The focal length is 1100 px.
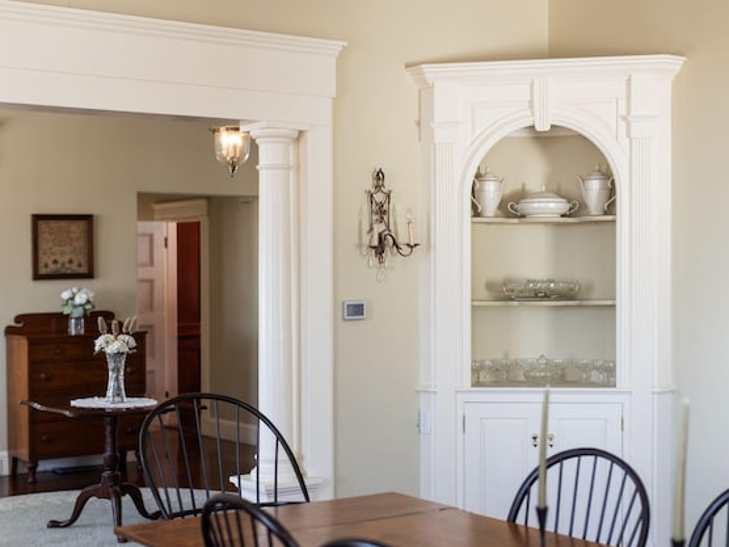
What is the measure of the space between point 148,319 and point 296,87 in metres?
5.85

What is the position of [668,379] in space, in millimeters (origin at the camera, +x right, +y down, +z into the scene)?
(1323, 463, 4801)

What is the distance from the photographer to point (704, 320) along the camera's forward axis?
4.65 metres

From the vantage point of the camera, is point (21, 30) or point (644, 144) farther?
point (644, 144)

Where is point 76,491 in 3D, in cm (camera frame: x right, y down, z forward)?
(-185, 140, 712)

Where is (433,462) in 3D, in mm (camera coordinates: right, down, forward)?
(307, 843, 4924)

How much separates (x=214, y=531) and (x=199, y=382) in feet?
24.9

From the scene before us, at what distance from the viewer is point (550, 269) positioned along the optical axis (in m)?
5.30

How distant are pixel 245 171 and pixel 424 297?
13.4 feet

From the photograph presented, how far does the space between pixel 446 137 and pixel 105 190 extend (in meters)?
3.89

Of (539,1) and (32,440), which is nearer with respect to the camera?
(539,1)

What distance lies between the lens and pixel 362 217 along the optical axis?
486 cm

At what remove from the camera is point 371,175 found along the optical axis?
4.87 m

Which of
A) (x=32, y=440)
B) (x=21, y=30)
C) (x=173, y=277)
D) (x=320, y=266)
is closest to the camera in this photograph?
(x=21, y=30)

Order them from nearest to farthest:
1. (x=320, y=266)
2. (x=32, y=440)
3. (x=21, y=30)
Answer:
(x=21, y=30), (x=320, y=266), (x=32, y=440)

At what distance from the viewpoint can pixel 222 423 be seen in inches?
372

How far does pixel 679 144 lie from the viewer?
188 inches

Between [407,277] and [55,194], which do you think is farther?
[55,194]

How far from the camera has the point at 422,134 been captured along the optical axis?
196 inches

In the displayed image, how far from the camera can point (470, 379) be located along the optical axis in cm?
492

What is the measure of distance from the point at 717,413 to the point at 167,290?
20.9 feet

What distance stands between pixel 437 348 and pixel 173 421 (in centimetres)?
571

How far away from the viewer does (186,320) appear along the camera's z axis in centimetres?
1009
